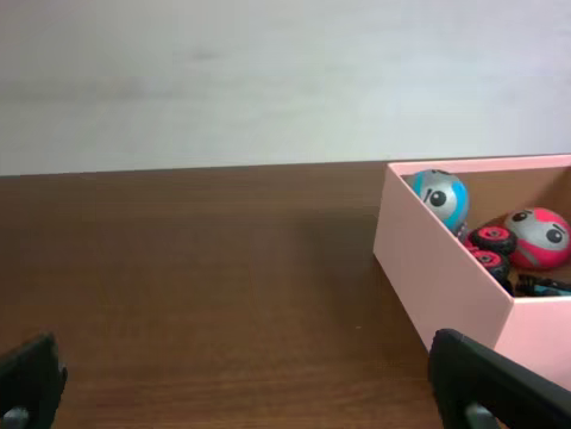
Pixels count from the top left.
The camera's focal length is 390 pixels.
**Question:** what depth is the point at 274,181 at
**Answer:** 0.58 metres

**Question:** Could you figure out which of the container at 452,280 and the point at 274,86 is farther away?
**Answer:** the point at 274,86

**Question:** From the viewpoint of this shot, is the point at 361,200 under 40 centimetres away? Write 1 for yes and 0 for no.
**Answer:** 0

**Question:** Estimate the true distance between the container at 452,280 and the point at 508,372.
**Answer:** 0.21 metres

